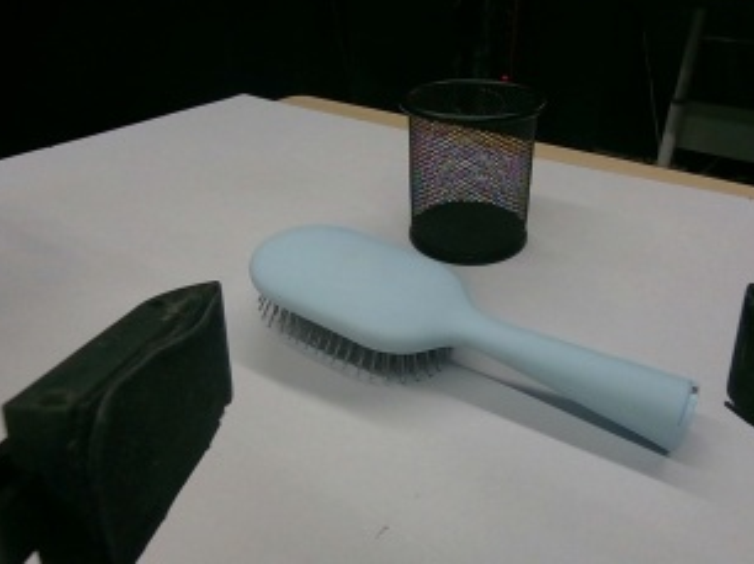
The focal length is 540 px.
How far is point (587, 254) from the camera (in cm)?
35.9
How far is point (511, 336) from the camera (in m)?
0.242
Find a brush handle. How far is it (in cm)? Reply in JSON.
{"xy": [632, 392], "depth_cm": 21.7}
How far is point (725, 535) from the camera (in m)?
0.194
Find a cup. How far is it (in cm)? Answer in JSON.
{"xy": [484, 156], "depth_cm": 31.1}
